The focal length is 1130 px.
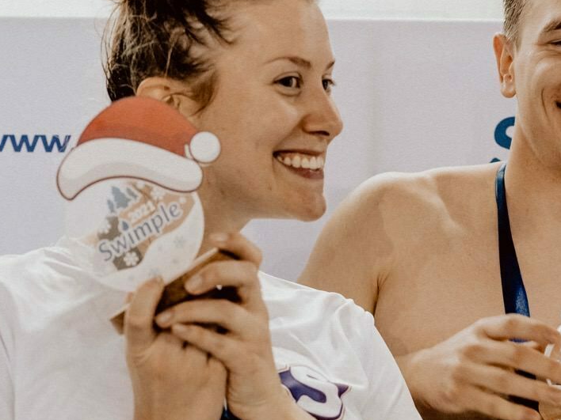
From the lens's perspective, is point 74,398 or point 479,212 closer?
point 74,398

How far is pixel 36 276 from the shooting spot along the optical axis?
1512mm

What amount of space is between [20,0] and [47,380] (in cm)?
334

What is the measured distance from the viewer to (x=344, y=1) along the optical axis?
4.46 meters

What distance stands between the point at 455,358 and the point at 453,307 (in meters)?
0.29

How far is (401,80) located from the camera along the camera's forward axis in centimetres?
259

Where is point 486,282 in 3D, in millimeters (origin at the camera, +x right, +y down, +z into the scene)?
(402, 142, 2180)

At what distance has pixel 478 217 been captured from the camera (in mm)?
2267

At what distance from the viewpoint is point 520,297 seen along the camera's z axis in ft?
7.01

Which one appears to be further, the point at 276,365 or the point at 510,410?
the point at 510,410

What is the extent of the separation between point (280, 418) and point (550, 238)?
3.45ft

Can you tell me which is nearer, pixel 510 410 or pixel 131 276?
pixel 131 276

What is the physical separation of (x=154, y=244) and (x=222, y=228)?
13.0 inches

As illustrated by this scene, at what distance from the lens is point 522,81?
2.24 meters

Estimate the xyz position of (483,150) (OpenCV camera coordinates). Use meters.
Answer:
(0.46, -0.14, 2.58)

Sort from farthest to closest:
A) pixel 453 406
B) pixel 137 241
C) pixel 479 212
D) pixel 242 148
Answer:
pixel 479 212, pixel 453 406, pixel 242 148, pixel 137 241

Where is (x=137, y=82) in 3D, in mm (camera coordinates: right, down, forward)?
(-202, -180, 1655)

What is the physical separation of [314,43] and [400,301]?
0.68 metres

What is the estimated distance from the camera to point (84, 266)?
4.60ft

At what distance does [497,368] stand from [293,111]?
21.7 inches

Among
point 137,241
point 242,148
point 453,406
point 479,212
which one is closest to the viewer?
point 137,241

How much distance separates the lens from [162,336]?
1.31 meters

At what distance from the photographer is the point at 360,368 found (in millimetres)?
1605
